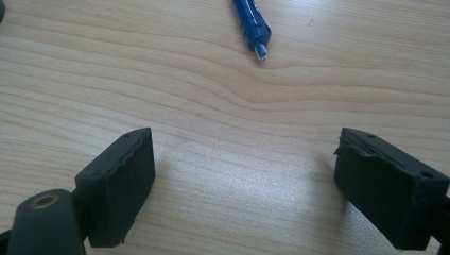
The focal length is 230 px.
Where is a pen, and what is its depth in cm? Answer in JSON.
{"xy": [253, 24], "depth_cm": 13.4}
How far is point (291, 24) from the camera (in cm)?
14.8
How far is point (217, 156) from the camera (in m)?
0.106
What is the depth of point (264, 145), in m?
0.109
